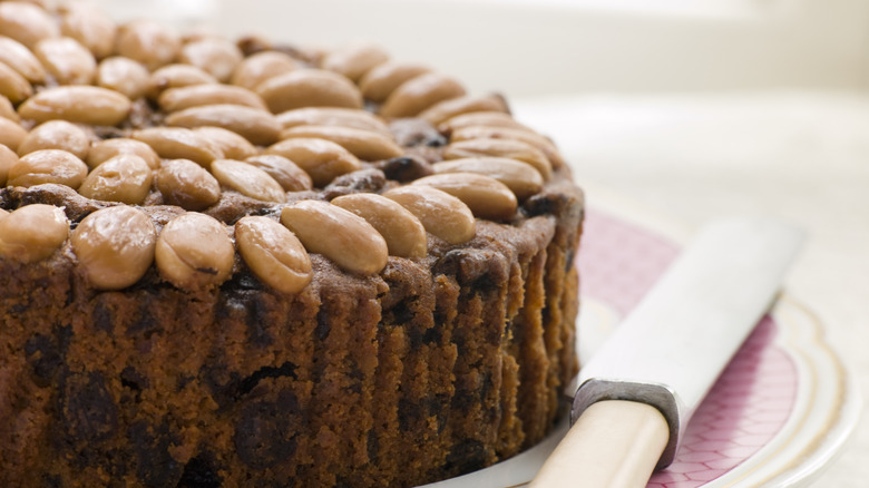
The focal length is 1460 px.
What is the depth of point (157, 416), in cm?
22.5
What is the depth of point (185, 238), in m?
0.220
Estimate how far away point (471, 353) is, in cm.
24.2
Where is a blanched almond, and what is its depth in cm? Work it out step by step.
Pixel: (350, 140)
Opposite edges: (282, 132), (403, 152)
Size in the image = √((403 − 282)² + (152 − 132)²) = 123 px
True size ≈ 2.3 cm
Depth = focal length × true size ÷ size in the image = 1460 × 2.3 ÷ 123 = 27.3 cm
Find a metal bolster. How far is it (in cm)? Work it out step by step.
Pixel: (638, 396)
Opposite edges: (581, 384), (683, 426)
Size in the image = √((683 − 581)² + (426 − 384)²) = 110 px
True size ≈ 1.8 cm
Depth = focal length × true size ÷ size in the image = 1460 × 1.8 ÷ 110 = 23.9 cm
